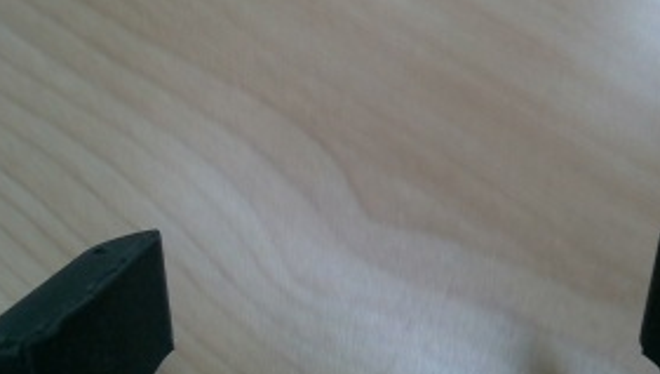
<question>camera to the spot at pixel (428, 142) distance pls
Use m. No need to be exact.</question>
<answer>0.15 metres</answer>
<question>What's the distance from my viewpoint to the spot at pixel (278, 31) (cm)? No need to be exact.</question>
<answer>17 centimetres</answer>
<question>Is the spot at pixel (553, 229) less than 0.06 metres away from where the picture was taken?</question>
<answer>No</answer>
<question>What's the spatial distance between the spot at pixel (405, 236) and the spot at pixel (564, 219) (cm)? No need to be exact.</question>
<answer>4 centimetres</answer>
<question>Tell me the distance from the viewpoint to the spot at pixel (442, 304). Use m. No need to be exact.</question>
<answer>0.12 metres</answer>
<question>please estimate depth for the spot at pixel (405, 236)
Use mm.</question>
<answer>133 millimetres</answer>
